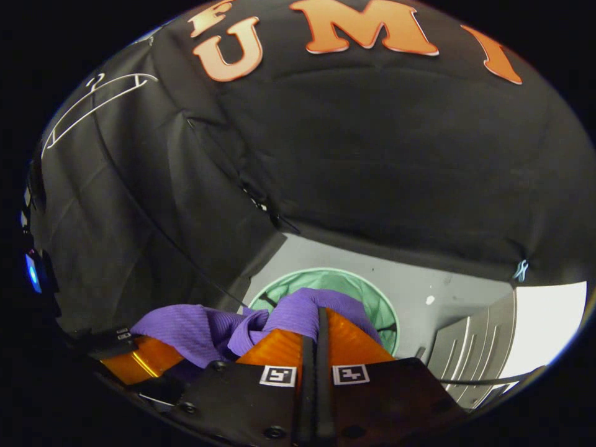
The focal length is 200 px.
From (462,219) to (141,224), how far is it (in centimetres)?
132.4

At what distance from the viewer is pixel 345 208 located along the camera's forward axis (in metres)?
0.732

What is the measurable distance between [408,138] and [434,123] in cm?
9.9

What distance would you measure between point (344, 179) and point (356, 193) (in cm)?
6.9

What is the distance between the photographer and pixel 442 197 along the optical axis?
50.5 centimetres

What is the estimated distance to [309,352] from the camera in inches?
3.23

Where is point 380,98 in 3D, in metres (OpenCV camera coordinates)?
(0.214, -0.389, 0.404)

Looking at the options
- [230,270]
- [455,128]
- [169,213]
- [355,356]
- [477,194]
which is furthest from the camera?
[230,270]

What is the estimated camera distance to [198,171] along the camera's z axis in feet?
2.936

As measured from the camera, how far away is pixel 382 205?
64.3cm

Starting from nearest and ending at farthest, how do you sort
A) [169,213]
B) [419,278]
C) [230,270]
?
[419,278] → [169,213] → [230,270]

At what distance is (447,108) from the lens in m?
0.329

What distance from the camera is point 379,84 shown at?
373 mm

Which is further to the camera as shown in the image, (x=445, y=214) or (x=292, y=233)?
(x=292, y=233)

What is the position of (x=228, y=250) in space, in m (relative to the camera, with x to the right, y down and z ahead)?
(-0.376, 0.162, 1.013)

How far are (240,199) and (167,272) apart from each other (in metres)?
0.576

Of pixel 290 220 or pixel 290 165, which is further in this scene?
pixel 290 220

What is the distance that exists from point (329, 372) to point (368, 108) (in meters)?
0.608

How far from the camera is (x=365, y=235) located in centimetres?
77.3

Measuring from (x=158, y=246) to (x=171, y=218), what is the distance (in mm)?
172

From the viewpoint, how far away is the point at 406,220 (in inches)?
24.81

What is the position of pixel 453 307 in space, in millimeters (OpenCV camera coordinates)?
(549, 341, 486)

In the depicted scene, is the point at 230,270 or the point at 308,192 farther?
the point at 230,270
